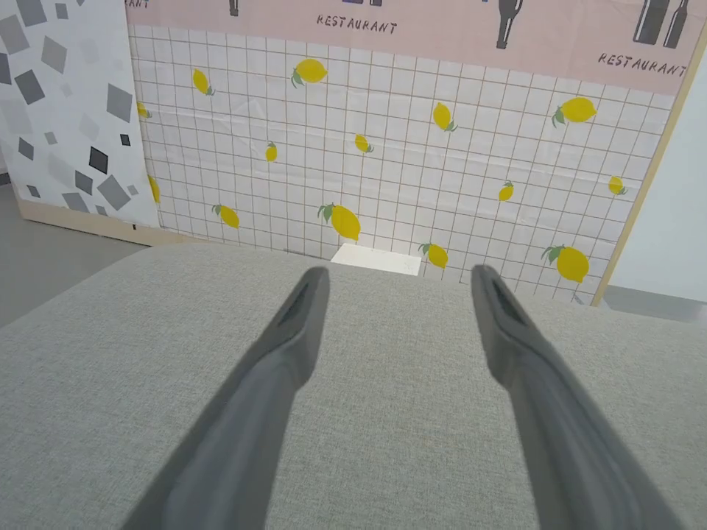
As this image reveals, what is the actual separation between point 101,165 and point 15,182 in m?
0.325

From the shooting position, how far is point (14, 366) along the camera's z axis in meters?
0.273

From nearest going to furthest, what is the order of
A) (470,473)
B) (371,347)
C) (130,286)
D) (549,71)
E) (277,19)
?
(470,473) → (371,347) → (130,286) → (549,71) → (277,19)

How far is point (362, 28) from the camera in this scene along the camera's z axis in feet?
2.281

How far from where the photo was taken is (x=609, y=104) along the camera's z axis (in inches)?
25.22

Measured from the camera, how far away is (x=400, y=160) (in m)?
0.794

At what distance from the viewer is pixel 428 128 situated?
74.8 cm

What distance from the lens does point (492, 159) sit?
742mm

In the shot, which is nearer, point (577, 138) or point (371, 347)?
point (371, 347)

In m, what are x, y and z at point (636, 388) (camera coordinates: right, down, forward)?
(0.227, 0.100, 0.273)

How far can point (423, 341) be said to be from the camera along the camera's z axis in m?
0.310

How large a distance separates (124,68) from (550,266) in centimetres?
108.1

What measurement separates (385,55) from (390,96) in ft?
0.249

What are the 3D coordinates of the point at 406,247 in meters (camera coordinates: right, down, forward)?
(0.130, -0.044, 0.884)

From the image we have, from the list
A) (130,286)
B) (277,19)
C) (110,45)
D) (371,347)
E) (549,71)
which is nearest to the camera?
(371,347)

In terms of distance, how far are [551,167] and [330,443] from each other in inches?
28.45

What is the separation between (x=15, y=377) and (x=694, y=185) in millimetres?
1213

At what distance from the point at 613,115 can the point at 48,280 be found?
130.9 cm

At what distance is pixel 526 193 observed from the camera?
753 mm

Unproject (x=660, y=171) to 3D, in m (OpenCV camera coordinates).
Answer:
(0.741, -0.227, 0.797)

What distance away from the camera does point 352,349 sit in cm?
29.6

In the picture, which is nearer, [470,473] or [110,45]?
[470,473]

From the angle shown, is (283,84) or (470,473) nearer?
(470,473)
